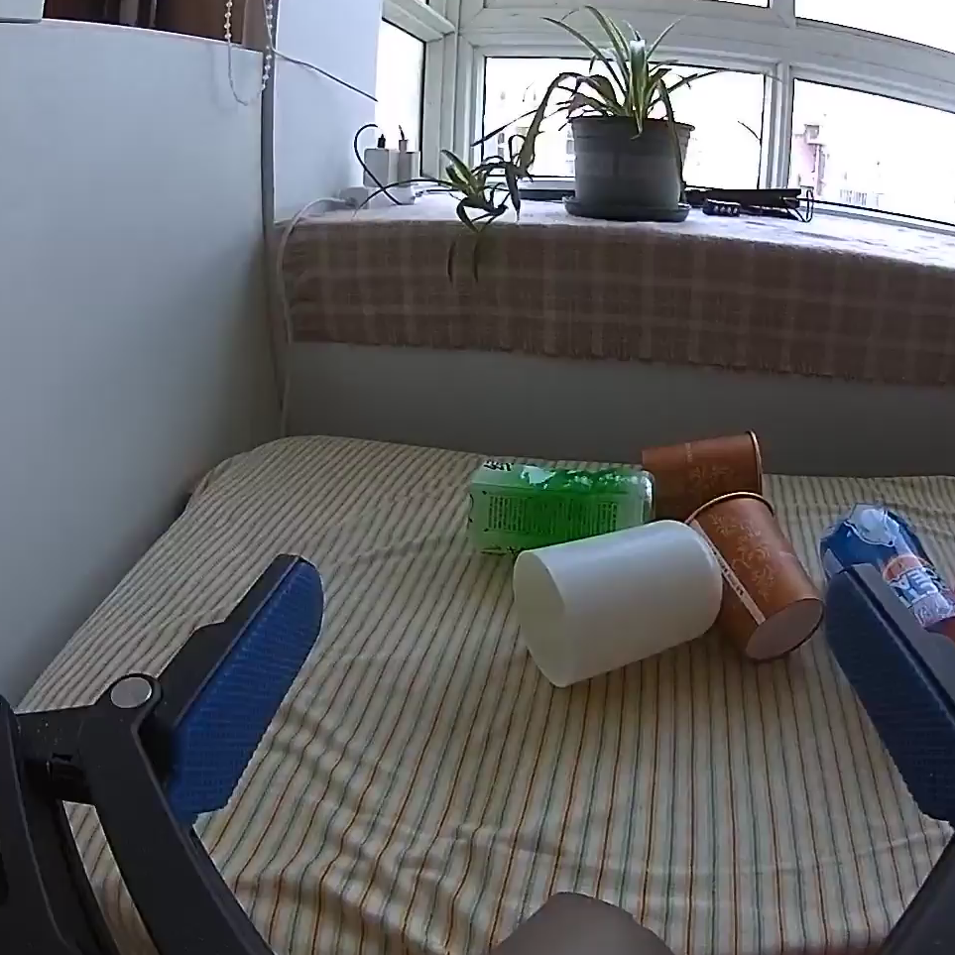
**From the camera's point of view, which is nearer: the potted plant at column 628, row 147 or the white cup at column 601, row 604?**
Should be the white cup.

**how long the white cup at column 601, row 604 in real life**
It measures roughly 109 mm.

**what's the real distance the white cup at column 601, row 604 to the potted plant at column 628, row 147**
approx 512 mm

